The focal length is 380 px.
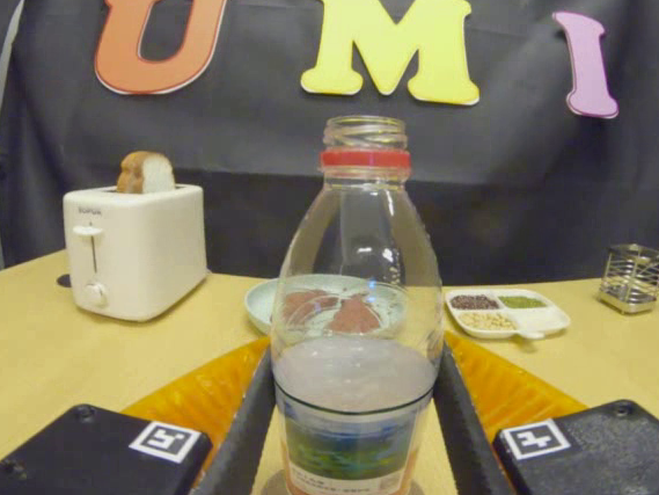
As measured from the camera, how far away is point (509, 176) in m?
0.65

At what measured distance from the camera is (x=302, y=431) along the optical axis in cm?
10.8

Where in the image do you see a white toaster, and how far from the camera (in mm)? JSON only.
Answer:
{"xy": [133, 249], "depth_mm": 373}

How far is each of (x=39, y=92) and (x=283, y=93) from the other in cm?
55.7

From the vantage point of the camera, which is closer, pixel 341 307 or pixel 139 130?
pixel 341 307

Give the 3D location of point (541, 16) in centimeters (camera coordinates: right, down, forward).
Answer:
(46.8, -56.6, 58.8)

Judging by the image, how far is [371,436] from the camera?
10.1 centimetres

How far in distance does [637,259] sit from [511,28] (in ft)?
1.91

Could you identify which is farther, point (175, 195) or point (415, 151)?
point (415, 151)

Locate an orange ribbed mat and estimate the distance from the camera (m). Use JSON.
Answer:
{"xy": [185, 400], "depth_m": 0.099}

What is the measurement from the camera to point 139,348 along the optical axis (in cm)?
33.1

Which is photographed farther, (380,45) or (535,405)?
(380,45)

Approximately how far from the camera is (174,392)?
10.2 centimetres

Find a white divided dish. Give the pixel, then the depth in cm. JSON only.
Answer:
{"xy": [510, 312], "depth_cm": 44.3}

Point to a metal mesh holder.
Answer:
[630, 276]

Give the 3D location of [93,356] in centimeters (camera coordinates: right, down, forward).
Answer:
(-22.3, 12.7, 29.7)

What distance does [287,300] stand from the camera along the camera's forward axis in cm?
11.1

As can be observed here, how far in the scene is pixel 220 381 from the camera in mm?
112

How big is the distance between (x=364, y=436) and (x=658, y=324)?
51.0 cm

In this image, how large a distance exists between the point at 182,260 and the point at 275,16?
0.53 m

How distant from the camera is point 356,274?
0.336 ft
